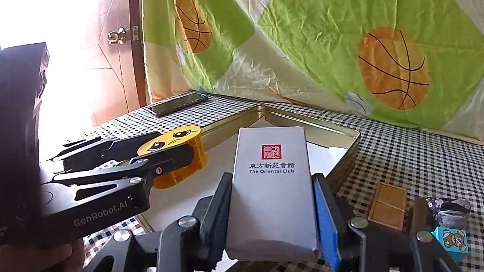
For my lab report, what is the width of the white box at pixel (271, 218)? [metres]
Approx. 0.039 metres.
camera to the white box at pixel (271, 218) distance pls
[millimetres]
Approx. 95 millimetres.
